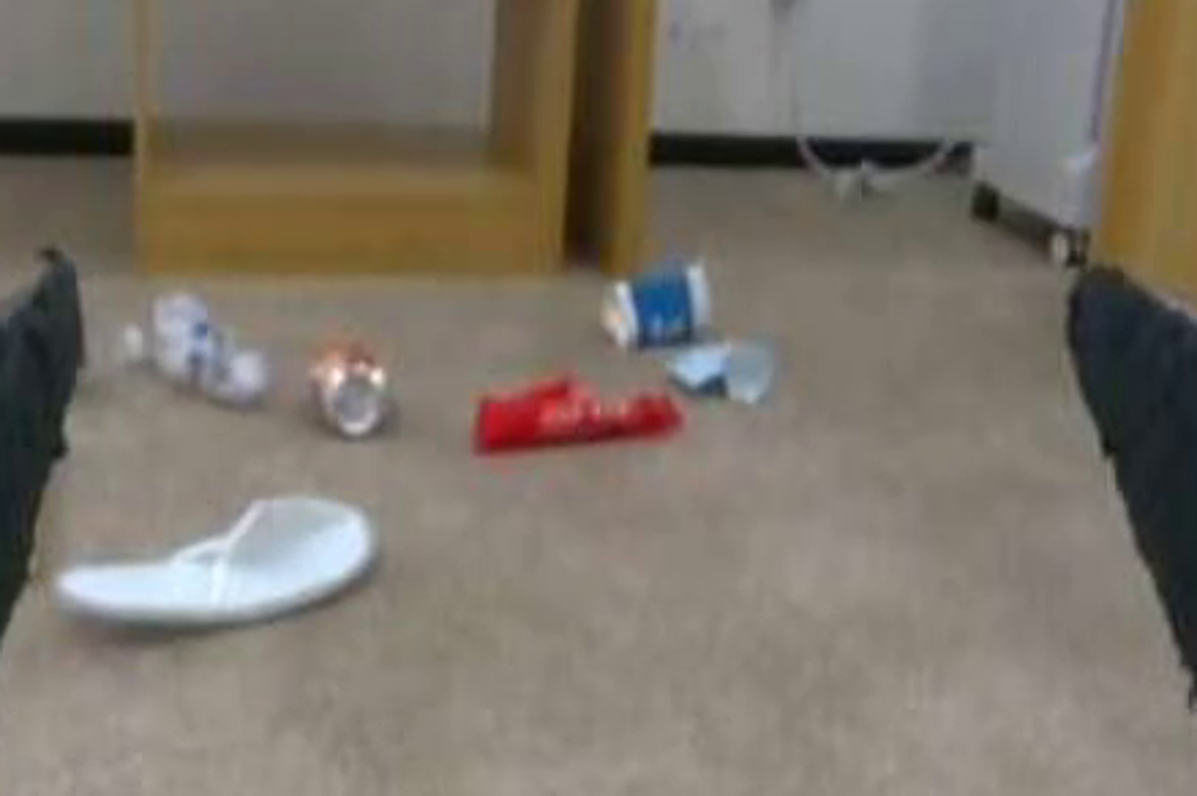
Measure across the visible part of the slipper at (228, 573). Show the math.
Physical size ≈ 22.8 cm
Edges: (102, 618), (369, 523)
Apparent size = √((369 − 102)² + (618 − 523)²) = 283 px
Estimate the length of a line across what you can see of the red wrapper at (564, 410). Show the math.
Physical size ≈ 20.9 cm
Edges: (478, 420), (671, 400)
Apparent size = √((671 − 478)² + (420 − 400)²) = 194 px
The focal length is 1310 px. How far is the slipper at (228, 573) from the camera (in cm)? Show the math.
Depth = focal length × physical size ÷ apparent size = 1310 × 22.8 ÷ 283 = 105.5 cm
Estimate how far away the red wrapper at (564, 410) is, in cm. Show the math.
Depth = focal length × physical size ÷ apparent size = 1310 × 20.9 ÷ 194 = 141.1 cm
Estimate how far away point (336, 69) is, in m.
2.267
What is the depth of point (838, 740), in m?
0.931
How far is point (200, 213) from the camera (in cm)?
168.5
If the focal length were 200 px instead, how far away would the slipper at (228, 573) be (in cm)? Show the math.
Depth = focal length × physical size ÷ apparent size = 200 × 22.8 ÷ 283 = 16.1 cm
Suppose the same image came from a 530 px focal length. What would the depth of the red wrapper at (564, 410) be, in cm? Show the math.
Depth = focal length × physical size ÷ apparent size = 530 × 20.9 ÷ 194 = 57.1 cm
